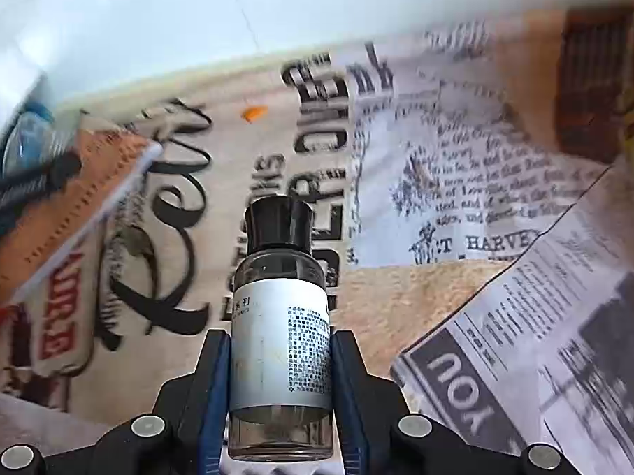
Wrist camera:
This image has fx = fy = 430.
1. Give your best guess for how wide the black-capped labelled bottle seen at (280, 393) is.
2.7cm
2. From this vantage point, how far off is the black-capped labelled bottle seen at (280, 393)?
10.2cm
